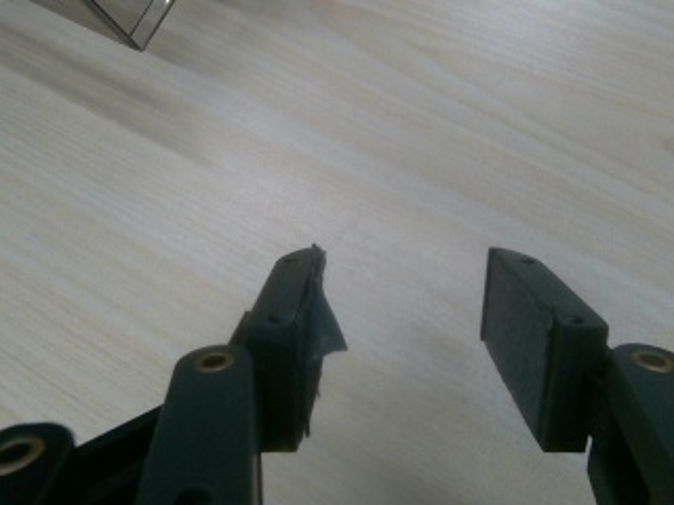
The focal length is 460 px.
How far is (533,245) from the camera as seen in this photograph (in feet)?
0.485

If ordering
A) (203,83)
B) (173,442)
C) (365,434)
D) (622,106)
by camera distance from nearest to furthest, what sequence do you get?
(173,442) → (365,434) → (622,106) → (203,83)

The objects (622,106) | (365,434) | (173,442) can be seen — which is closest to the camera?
(173,442)

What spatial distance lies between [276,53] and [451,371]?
13.5 cm

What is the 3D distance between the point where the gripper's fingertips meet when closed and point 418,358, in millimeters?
41

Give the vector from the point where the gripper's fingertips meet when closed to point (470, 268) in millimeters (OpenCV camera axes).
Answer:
(29, -1, 36)

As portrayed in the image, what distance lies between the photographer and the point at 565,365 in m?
0.070

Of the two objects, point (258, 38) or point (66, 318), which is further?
point (258, 38)

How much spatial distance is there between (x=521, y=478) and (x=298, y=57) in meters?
0.164

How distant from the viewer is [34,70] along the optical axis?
188 mm

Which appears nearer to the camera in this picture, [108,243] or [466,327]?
[466,327]

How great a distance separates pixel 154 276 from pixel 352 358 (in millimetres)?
72

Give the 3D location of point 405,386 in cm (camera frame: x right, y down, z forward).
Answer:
(2.1, 4.1, 13.9)

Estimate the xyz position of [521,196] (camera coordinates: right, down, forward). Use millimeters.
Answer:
(63, -19, 153)

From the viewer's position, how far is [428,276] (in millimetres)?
148

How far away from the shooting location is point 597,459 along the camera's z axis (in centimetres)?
6.8

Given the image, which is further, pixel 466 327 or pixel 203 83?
pixel 203 83

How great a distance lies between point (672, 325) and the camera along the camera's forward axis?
0.136 meters

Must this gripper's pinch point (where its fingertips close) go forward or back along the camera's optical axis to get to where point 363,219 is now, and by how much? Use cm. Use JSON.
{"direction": "forward", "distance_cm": 4.4}

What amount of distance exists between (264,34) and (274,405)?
0.516ft

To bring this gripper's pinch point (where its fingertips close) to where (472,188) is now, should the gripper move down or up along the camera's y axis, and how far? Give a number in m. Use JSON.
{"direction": "up", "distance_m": 0.029}

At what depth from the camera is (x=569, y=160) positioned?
15.5 centimetres

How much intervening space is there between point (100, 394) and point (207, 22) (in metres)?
0.145

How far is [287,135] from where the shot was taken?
16.8 centimetres

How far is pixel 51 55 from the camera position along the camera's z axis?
0.622ft

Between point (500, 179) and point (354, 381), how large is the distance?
8.4 centimetres

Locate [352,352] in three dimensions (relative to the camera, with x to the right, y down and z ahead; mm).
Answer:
(5, 31, 144)
